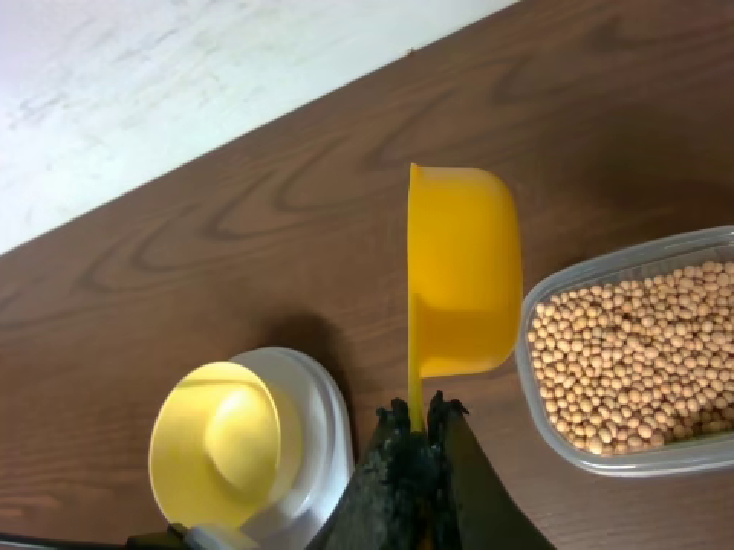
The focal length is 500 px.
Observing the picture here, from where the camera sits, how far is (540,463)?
32.8 centimetres

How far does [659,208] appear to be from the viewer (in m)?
0.34

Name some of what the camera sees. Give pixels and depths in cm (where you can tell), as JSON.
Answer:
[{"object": "bright yellow measuring spoon", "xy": [461, 266]}, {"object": "white wall", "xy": [107, 92], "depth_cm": 48.7}]

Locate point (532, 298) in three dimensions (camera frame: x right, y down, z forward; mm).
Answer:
(100, 14, 290)

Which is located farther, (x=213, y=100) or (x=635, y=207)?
(x=213, y=100)

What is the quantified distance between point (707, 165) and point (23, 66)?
56.1 centimetres

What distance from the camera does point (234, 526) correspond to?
1.150 feet

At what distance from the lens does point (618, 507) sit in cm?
29.9

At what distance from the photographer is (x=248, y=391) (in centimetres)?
39.4

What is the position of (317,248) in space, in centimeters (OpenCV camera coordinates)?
(-4.5, -2.5, 47.3)

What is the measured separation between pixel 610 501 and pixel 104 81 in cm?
54.1

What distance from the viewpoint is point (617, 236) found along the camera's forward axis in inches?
13.65

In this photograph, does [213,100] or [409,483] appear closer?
[409,483]

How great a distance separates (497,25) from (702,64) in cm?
18.1

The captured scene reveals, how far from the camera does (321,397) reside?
1.262ft

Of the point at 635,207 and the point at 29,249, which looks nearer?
the point at 635,207

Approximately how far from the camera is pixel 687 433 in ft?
0.82

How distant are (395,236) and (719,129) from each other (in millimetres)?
259
